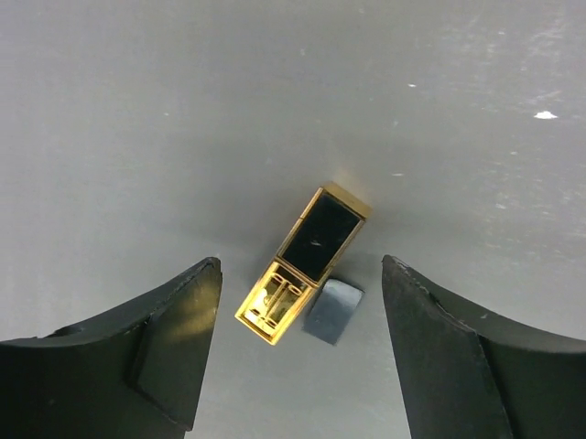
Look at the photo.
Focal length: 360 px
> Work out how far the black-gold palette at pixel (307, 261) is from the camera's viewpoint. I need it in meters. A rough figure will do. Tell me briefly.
That's 0.16m.
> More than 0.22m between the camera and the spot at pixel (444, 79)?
nope
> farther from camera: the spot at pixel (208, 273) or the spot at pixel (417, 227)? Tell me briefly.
My answer is the spot at pixel (417, 227).
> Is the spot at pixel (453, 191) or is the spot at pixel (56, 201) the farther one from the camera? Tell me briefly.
The spot at pixel (56, 201) is the more distant one.
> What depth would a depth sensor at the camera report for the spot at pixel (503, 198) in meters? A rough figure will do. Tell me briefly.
It's roughly 0.15m from the lens.
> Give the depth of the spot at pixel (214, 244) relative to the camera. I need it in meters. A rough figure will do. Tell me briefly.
Close to 0.19m.
